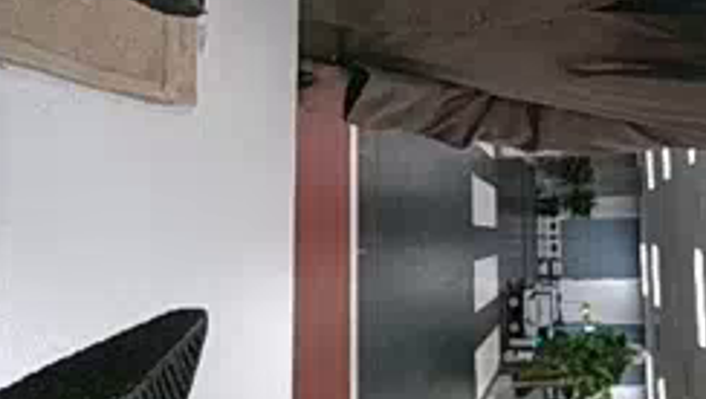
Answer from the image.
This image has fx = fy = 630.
depth reading for the spot at column 279, row 261 = 0.62 metres.
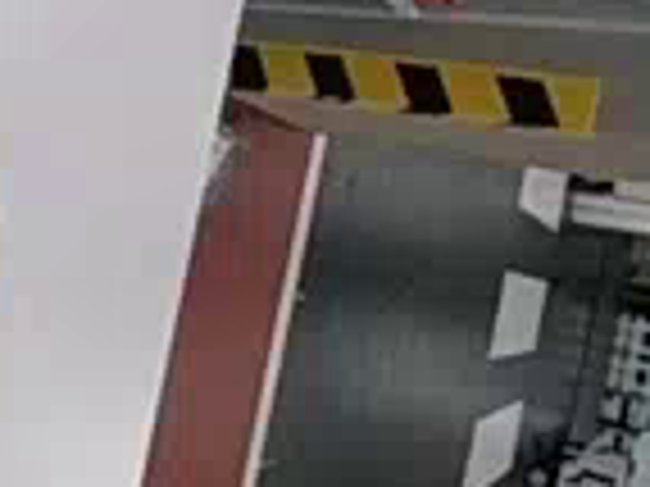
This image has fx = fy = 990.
depth reading for the spot at column 188, row 102 = 0.43 metres.
